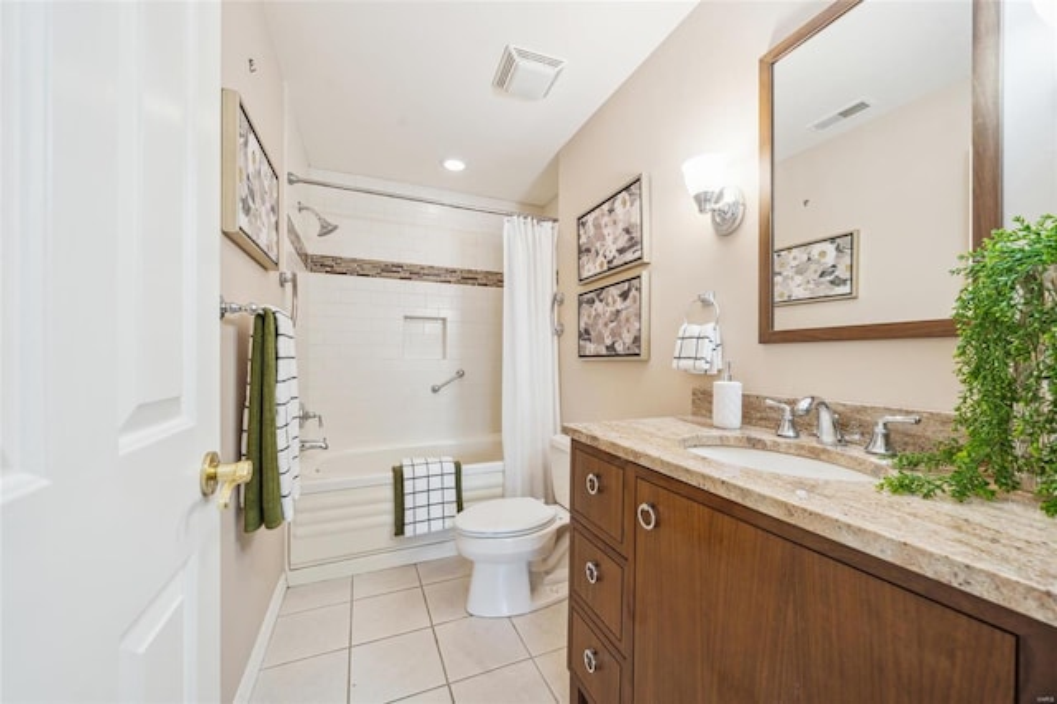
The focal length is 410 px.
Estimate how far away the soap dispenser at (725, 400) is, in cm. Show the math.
Endpoints: (728, 361), (726, 430)
Real size ≈ 20.4 cm
Size in the image = √((728 - 726)² + (430 - 361)²) = 69 px
Distance from the camera = focal length × real size / size in the image = 410 × 20.4 / 69 = 121.2 cm
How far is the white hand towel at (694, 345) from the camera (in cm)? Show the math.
Endpoints: (697, 323), (697, 373)
Real size ≈ 16.9 cm
Size in the image = 373 - 323 = 50 px
Distance from the camera = focal length × real size / size in the image = 410 × 16.9 / 50 = 138.6 cm
